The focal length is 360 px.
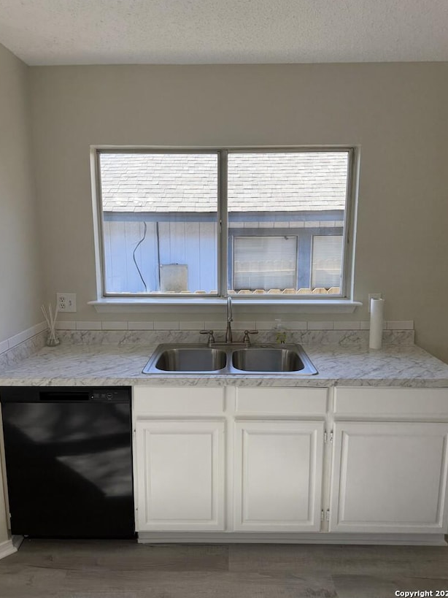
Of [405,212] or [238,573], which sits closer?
[238,573]

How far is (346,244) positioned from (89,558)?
2260 millimetres

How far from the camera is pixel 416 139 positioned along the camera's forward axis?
2.12 meters

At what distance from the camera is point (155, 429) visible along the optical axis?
1.78m

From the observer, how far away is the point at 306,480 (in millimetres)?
1813

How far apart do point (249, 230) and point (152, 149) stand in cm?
78

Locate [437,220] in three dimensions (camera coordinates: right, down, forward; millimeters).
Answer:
(1299, -476, 2187)

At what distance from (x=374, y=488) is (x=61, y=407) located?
161cm

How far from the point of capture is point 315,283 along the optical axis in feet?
7.72

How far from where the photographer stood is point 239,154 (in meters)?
2.23

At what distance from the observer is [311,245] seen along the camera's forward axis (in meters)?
2.32

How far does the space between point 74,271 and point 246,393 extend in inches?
52.7

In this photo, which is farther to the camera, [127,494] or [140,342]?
[140,342]

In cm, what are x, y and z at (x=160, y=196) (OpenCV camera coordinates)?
(-40, -66, 228)

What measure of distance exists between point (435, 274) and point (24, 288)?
8.12 ft

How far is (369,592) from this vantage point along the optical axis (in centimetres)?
166

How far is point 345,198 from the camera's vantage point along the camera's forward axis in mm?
2258

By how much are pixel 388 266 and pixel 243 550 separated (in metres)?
1.80

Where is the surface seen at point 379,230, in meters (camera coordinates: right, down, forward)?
(0.96, -0.42, 2.21)

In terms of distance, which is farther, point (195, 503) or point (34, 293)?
point (34, 293)

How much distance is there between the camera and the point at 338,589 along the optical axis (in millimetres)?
1666
